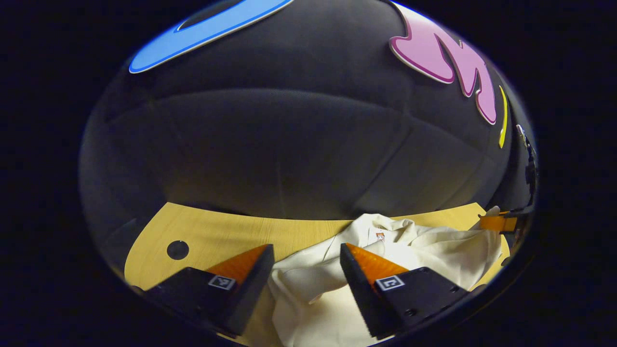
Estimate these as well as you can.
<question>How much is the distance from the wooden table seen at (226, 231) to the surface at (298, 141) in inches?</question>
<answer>I'd say 9.7 in.</answer>
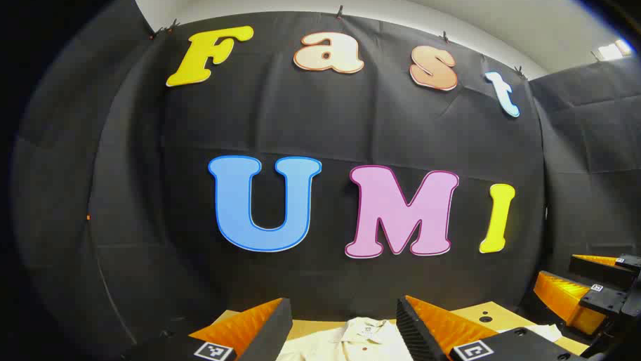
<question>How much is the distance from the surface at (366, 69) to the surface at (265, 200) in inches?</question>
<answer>I'd say 22.6 in.</answer>
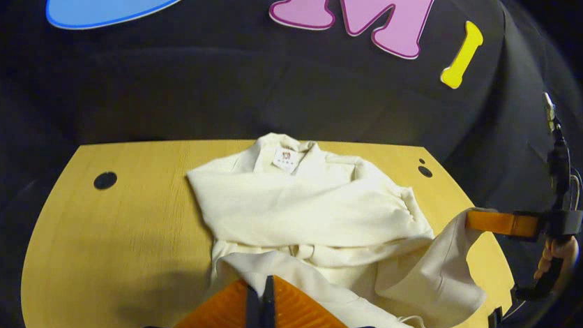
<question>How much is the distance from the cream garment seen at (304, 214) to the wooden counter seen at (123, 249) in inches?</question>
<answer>I'd say 11.9 in.</answer>
